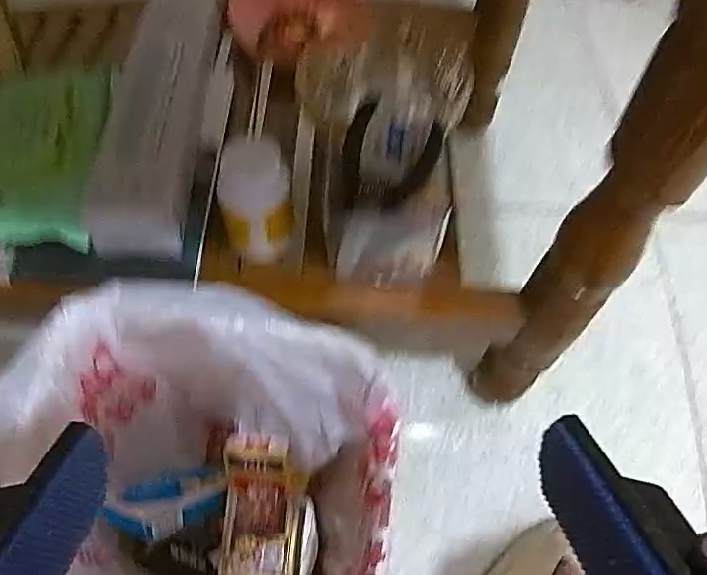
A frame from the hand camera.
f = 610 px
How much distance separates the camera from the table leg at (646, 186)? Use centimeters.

28 centimetres

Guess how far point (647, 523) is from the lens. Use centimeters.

8 centimetres

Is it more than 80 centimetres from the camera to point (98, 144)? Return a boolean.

false

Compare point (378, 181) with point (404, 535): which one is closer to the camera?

point (378, 181)

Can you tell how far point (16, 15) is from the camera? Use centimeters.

56 centimetres

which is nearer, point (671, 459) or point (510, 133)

point (671, 459)

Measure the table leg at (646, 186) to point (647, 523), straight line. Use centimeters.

24 centimetres

